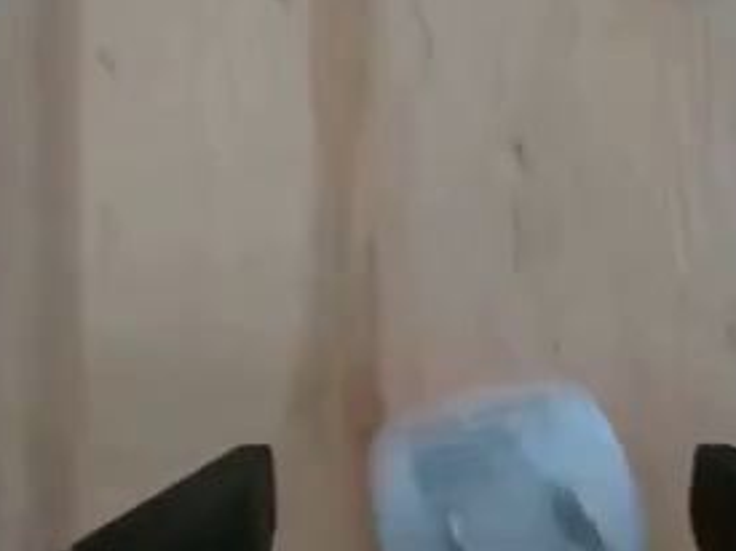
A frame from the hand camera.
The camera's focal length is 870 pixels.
Depth estimate for the small plug block seen at (x=504, y=512), please. Roughly is fine. approx. 10 centimetres
Where along the depth axis is the point at (x=370, y=100), counting from the camera? Roughly is fine. approx. 15 centimetres
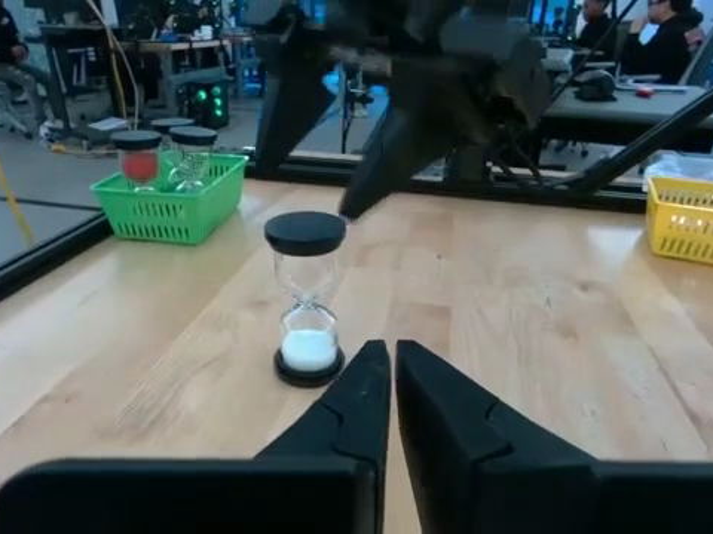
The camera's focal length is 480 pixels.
Depth estimate for the point at (x=623, y=295), please. Roughly is fine. approx. 41 centimetres
Where along the depth axis is the upright hourglass seen at (x=306, y=301), counting from the camera? Roughly is fine. approx. 29 centimetres
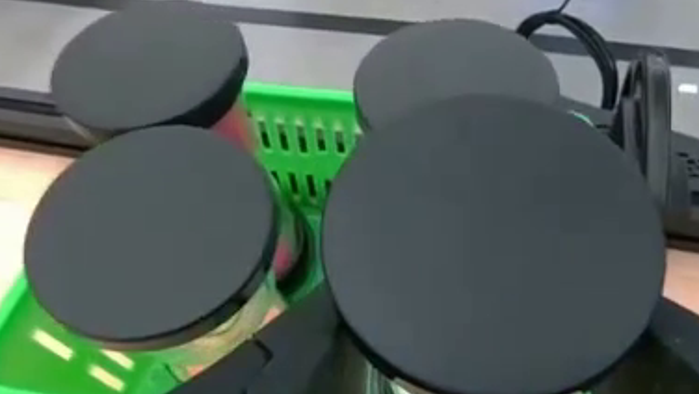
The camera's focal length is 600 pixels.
Depth estimate for the black round lid seen at (x=493, y=251), please. Roughly is fine. approx. 8 centimetres
Where along the depth axis is the point at (x=549, y=173), counting from the camera? Roughly is fine. approx. 8 centimetres
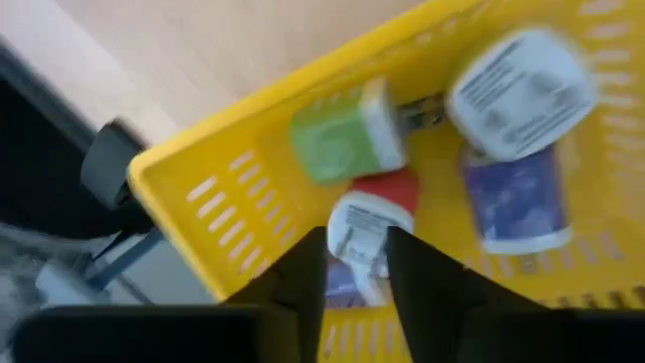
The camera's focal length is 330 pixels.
Depth estimate for the perforated glossy yellow plastic tray seen at (x=207, y=218), please. Roughly is fine. approx. 14 centimetres
Where along the depth axis is the point at (x=606, y=62), counting from the camera? Roughly is fine. approx. 11 centimetres
